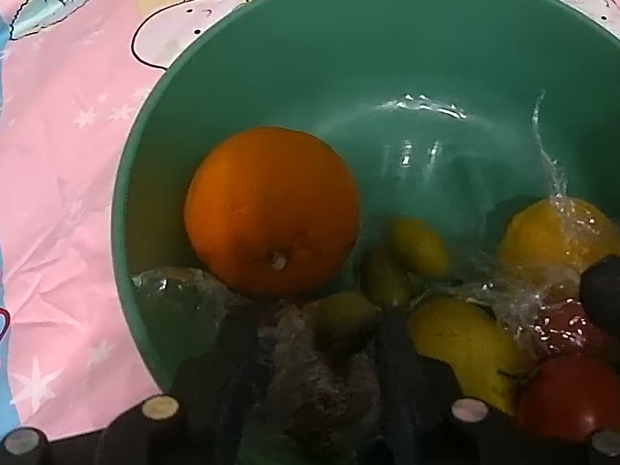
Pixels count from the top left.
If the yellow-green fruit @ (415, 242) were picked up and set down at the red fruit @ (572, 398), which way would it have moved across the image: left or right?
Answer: Right.
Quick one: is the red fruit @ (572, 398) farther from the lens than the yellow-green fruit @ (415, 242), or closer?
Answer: Closer.
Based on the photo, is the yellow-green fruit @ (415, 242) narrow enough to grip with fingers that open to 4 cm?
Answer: Yes.
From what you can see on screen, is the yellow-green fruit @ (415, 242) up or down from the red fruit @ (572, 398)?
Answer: Up.
